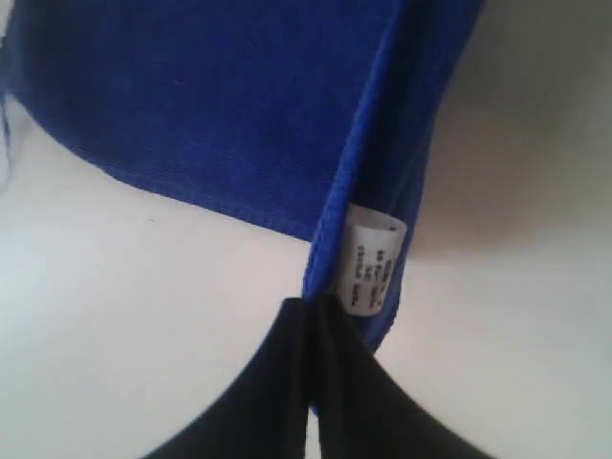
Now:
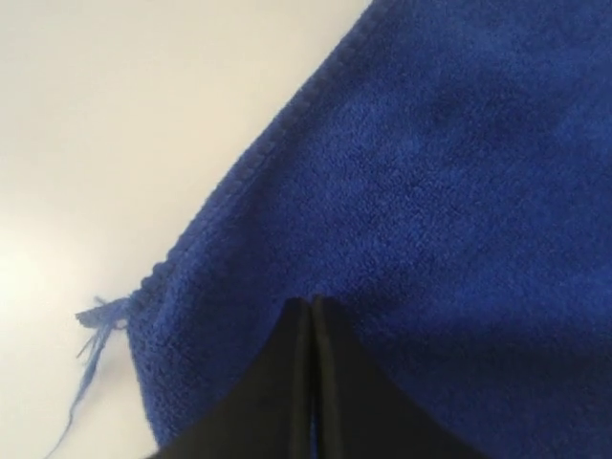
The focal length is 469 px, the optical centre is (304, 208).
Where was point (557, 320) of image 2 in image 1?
out of view
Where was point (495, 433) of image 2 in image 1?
[189, 16]
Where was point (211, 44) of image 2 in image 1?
out of view
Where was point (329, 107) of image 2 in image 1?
out of view
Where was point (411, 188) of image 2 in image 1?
out of view
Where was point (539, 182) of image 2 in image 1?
out of view
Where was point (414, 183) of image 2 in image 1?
out of view
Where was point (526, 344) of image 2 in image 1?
out of view
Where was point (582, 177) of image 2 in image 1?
out of view
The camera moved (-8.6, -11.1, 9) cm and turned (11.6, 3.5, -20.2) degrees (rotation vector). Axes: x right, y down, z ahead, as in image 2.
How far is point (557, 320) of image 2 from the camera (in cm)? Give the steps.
Same point in image 1: out of view, so can't triangulate
Depth ≈ 12.1 cm
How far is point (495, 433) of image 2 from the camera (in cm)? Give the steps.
Same point in image 1: (189, 16)
Lens distortion: small
With the camera's turn undone = (189, 16) rotated by (-11.6, -3.5, 20.2) degrees = (221, 86)
Shift in y = 86 - 433 = -347 px
Pixels from centre = 86 - 208 = -122 px
Depth = (focal length · move down - pixels from centre · move ahead) / shift = (469 · (-11.1) - (-122) · 9) / (-347) = (-5205.9 - (-1098)) / (-347) = -4107.9 / (-347) = 11.8 cm
